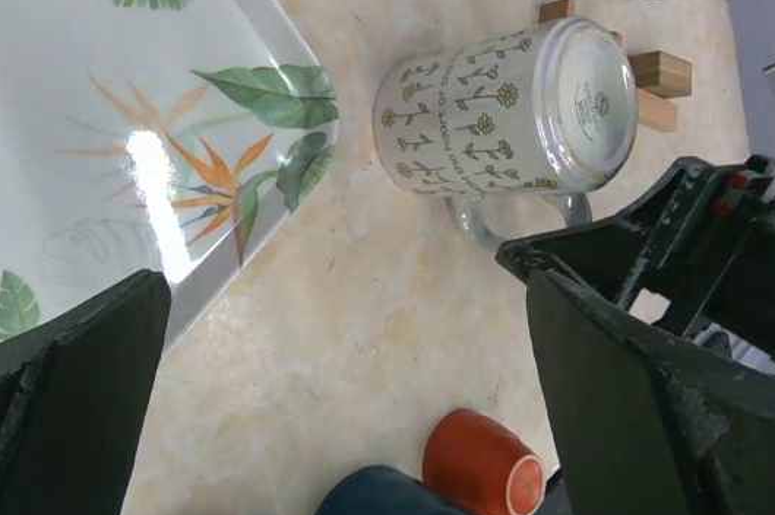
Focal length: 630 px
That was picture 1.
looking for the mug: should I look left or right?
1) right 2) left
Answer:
1
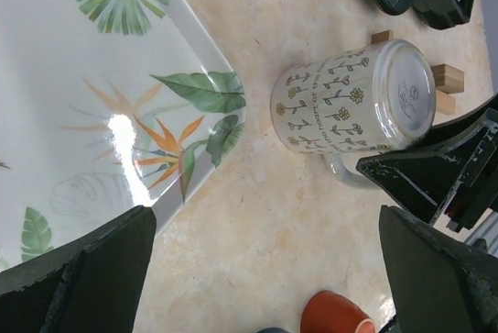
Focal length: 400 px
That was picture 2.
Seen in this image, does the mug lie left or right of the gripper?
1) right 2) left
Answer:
1
